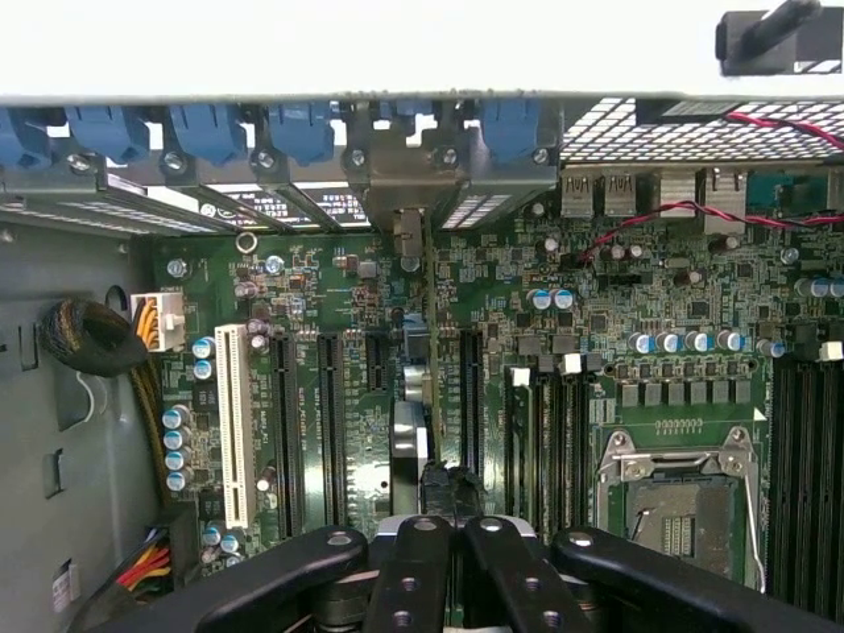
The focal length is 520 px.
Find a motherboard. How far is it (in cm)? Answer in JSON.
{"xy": [541, 359], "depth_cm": 21.4}
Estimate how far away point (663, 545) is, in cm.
23.7
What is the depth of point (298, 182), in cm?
11.8
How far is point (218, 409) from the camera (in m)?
0.22
